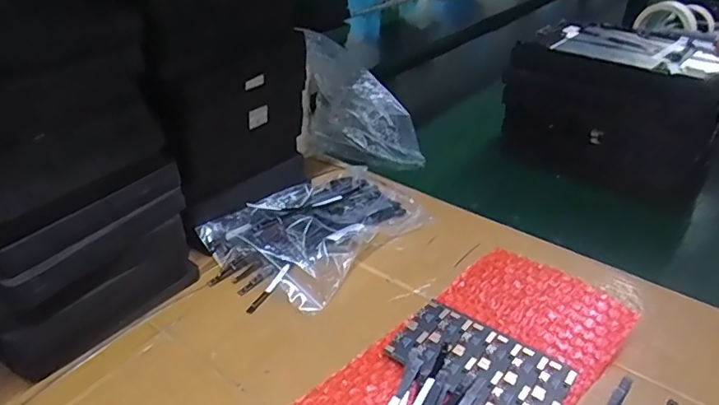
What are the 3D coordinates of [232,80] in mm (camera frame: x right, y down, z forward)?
(-120, -115, 503)

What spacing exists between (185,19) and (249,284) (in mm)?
240

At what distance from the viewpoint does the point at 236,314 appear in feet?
1.557

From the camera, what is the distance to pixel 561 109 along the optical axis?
72.5 centimetres

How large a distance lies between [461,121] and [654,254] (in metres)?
0.350

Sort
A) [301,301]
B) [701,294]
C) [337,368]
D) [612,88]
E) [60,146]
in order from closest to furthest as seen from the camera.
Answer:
[60,146] → [337,368] → [301,301] → [612,88] → [701,294]

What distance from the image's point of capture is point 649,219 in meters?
0.732

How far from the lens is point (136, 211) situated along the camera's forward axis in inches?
16.99

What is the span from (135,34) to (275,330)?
0.846ft

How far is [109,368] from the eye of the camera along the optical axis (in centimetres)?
42.3

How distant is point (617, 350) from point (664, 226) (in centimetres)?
37.6

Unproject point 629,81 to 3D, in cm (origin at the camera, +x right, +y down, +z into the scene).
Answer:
(32.4, -14.4, 64.1)

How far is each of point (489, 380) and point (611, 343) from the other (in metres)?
0.110

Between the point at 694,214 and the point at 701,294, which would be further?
the point at 701,294

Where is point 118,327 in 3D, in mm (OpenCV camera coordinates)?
(-202, 104, 448)

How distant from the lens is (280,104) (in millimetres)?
561

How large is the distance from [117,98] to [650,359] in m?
0.463

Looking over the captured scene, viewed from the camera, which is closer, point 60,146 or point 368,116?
point 60,146

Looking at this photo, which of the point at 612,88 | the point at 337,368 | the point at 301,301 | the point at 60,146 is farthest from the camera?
the point at 612,88

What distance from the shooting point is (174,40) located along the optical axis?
0.429 metres

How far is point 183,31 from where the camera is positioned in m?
0.432

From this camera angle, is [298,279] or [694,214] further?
[694,214]

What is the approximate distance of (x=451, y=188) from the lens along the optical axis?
0.946 m
